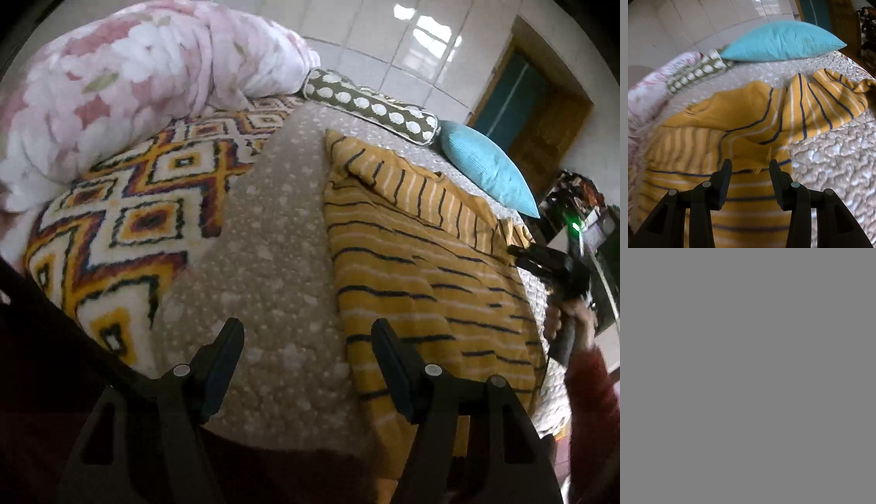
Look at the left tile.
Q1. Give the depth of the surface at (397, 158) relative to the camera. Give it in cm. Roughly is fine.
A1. 43 centimetres

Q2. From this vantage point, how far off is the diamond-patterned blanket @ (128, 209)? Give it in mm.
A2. 204 millimetres

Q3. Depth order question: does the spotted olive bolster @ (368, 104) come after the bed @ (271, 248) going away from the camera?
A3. Yep

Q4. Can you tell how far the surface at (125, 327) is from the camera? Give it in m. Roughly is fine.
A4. 0.13 metres

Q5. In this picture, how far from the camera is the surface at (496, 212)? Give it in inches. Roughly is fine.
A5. 20 inches

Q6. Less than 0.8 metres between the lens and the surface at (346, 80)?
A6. Yep

